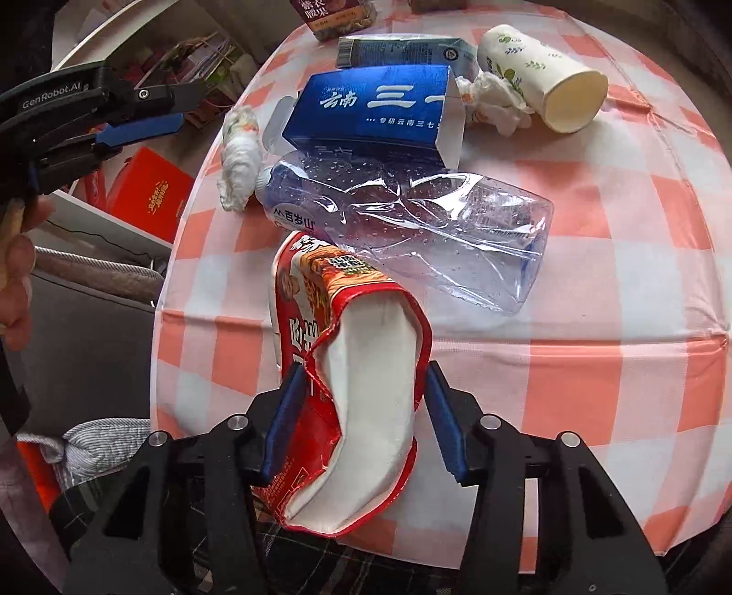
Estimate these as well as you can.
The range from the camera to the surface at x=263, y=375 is 18.3 centimetres.
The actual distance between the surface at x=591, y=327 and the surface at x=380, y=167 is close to 14.1 centimetres.
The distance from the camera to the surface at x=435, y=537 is 11.4 centimetres.
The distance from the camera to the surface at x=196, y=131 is 107.5 centimetres.
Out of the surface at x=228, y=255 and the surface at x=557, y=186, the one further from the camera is the surface at x=228, y=255.
